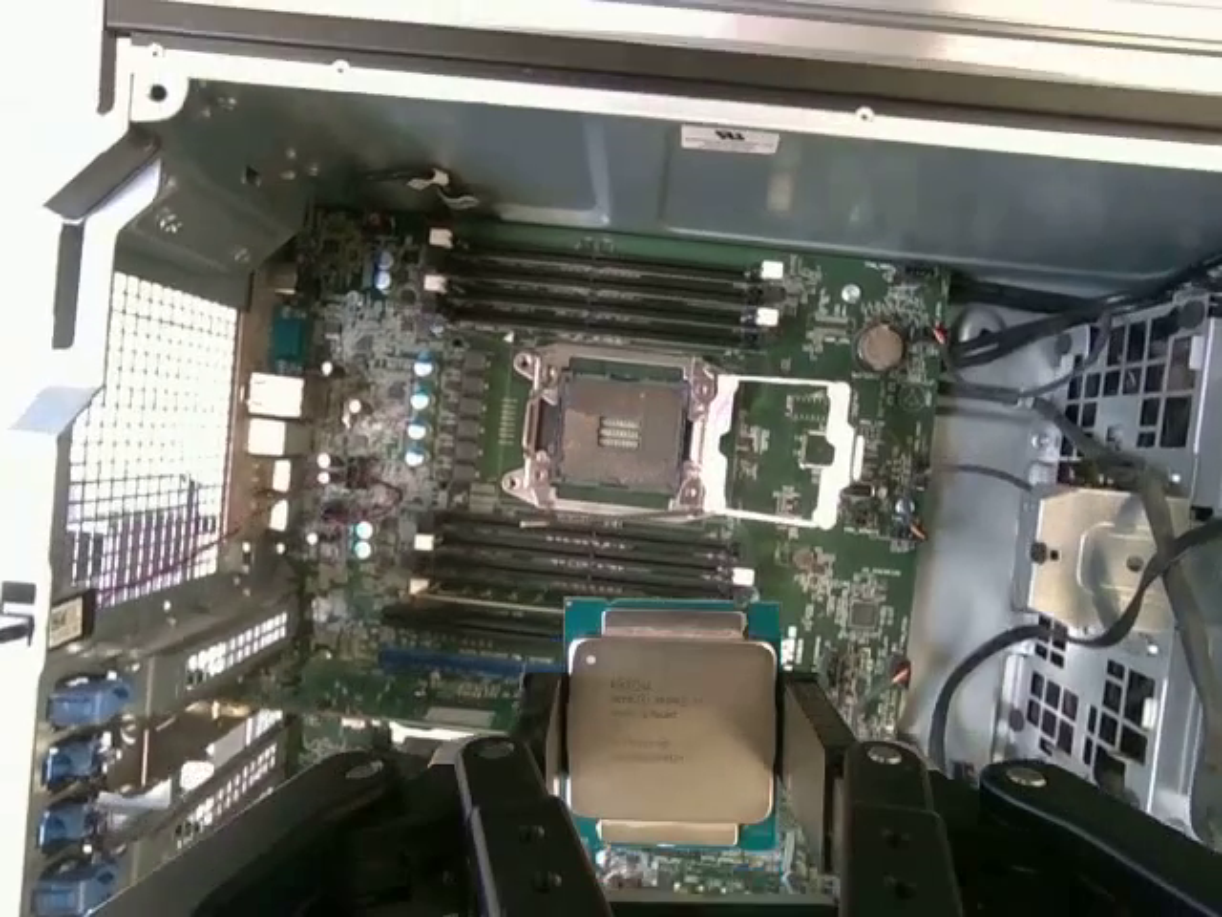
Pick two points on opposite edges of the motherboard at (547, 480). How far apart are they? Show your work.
Physical size ≈ 28.4 cm
Edge pixels: (309, 460), (921, 513)
Size in pixels = sqrt((921 - 309)^2 + (513 - 460)^2) = 614 px
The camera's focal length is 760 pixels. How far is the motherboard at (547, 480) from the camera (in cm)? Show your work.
Distance = focal length * physical size / size in pixels = 760 * 28.4 / 614 = 35.2 cm
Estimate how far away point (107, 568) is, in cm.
24.5
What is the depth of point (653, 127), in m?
0.229
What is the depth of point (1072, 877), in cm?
9.6
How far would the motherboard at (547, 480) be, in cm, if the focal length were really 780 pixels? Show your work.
Distance = focal length * physical size / size in pixels = 780 * 28.4 / 614 = 36.1 cm
